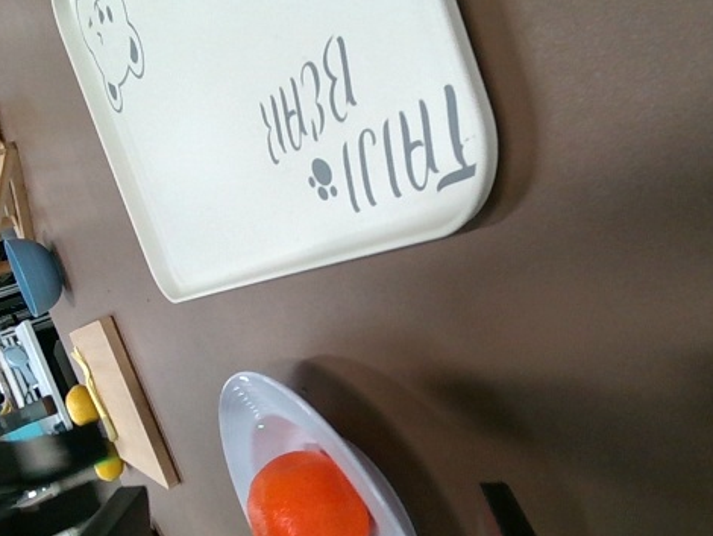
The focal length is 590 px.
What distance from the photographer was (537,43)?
0.168 meters

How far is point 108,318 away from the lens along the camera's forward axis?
759mm

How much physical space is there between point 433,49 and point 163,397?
1.926 feet

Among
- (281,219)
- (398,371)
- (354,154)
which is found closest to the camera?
(354,154)

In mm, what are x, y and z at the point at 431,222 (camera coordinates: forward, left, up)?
(219, -28, 17)

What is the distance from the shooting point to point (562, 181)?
176 millimetres

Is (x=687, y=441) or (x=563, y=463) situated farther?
(x=563, y=463)

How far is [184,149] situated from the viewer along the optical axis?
1.242ft

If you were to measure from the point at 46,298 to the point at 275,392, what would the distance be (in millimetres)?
781

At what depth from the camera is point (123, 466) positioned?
1125mm

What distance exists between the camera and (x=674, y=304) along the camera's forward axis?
160 millimetres

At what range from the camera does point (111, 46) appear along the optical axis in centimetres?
42.2

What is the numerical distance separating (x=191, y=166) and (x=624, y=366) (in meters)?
0.291

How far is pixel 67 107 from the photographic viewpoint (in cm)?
58.9

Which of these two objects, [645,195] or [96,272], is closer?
[645,195]

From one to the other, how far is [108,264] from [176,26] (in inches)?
16.10

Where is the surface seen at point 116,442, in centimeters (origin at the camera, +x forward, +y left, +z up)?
(100.4, 41.6, -30.2)

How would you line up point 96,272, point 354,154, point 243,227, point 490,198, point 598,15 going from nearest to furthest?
point 598,15, point 490,198, point 354,154, point 243,227, point 96,272

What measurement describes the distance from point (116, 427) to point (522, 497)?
2.818 ft

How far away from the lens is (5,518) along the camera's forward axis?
291 mm

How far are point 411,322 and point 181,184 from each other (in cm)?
22.0

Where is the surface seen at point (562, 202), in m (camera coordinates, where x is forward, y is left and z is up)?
(0.178, -0.062, 0.020)

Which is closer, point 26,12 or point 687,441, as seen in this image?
point 687,441
